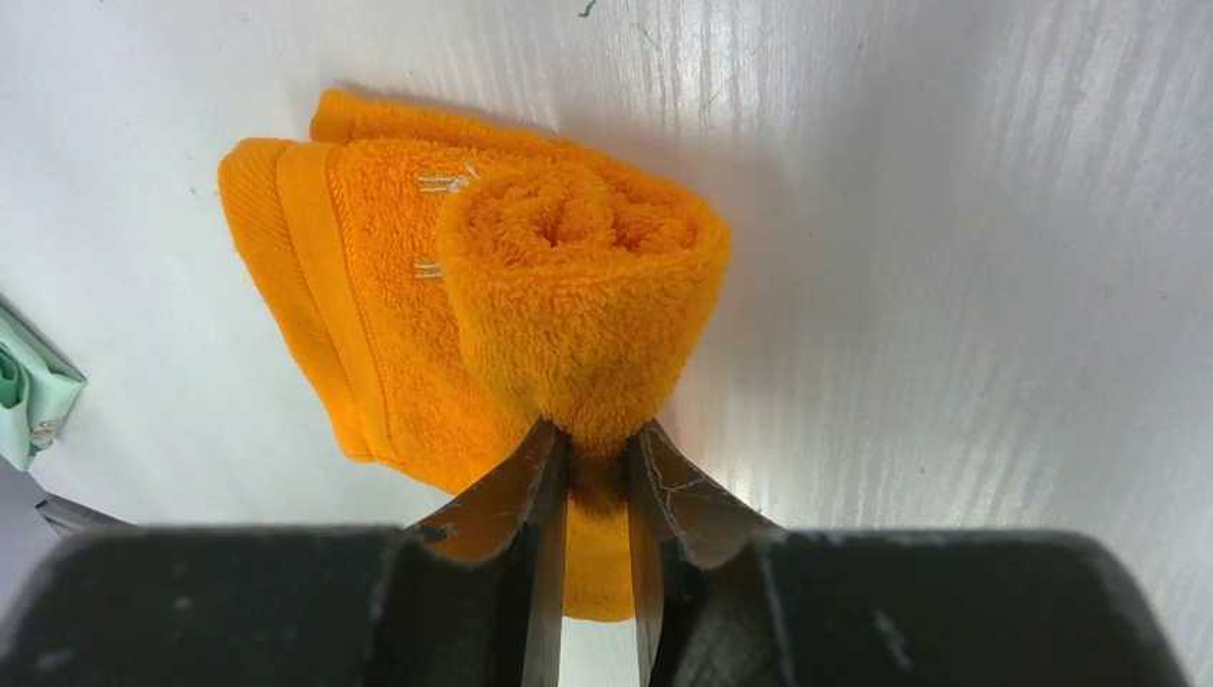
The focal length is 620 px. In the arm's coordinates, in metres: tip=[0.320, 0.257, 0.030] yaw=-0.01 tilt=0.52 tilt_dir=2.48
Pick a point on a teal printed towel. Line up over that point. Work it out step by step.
Teal printed towel: pixel (39, 379)
Going straight down, the gripper lands at: (633, 364)
Error right in the image ≈ -0.350 m
Error up in the image ≈ -0.107 m
Image right, in the arm's axes = (cos(yaw), sin(yaw)) = (cos(-0.01), sin(-0.01)) = (1.000, -0.010)
Image up, in the arm's axes = (-sin(yaw), cos(yaw)) = (0.010, 1.000)
Move = error right × image right + error up × image up = -0.350 × (1.000, -0.010) + (-0.107) × (0.010, 1.000) = (-0.351, -0.103) m
Goal = tip + move = (0.320, 0.257) + (-0.351, -0.103) = (-0.031, 0.154) m
Length of the move = √((-0.351)² + (-0.103)²) = 0.366 m
Lined up before moving (within 0.02 m)? 0.366 ≥ 0.02, so no
